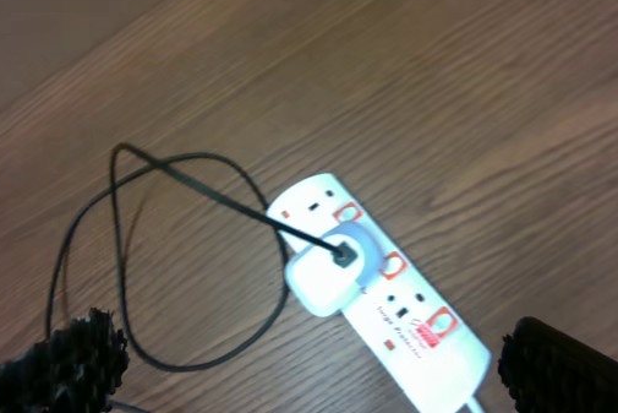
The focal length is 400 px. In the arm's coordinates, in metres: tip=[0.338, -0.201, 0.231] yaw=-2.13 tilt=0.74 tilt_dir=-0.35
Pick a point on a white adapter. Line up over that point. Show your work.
White adapter: pixel (406, 322)
Going straight down, the gripper lands at: (374, 319)
Gap right in the picture ≈ 0.024 m
Gap up in the picture ≈ -0.003 m
Picture right, in the arm's axes = (cos(yaw), sin(yaw)) = (cos(-2.13), sin(-2.13)) = (-0.531, -0.848)
Picture up, in the arm's axes = (-sin(yaw), cos(yaw)) = (0.848, -0.531)
Move = gap right × picture right + gap up × picture up = 0.024 × (-0.531, -0.848) + (-0.003) × (0.848, -0.531) = (-0.015, -0.019) m
Target = tip + move = (0.338, -0.201) + (-0.015, -0.019) = (0.323, -0.220) m
Length of the move = √((-0.015)² + (-0.019)²) = 0.024 m
Lined up already (within 0.02 m)? 0.024 ≥ 0.02, so no
